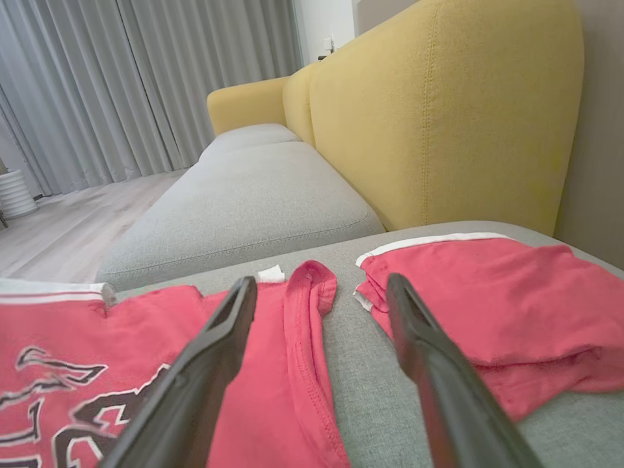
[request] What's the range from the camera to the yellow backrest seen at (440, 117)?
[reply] 50.9 centimetres
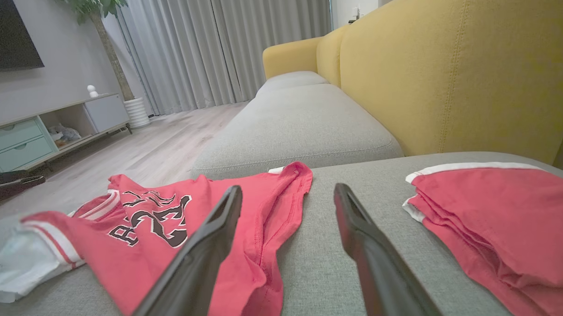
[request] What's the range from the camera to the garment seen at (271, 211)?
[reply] 26.4 centimetres
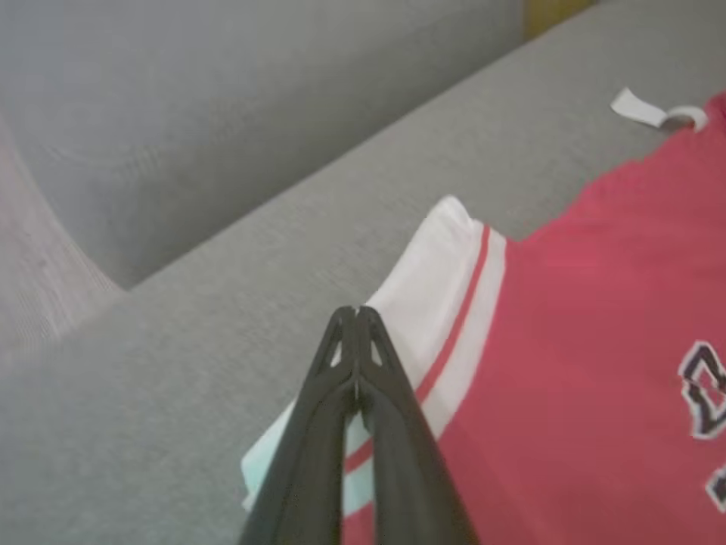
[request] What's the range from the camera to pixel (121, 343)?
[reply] 18.0 centimetres
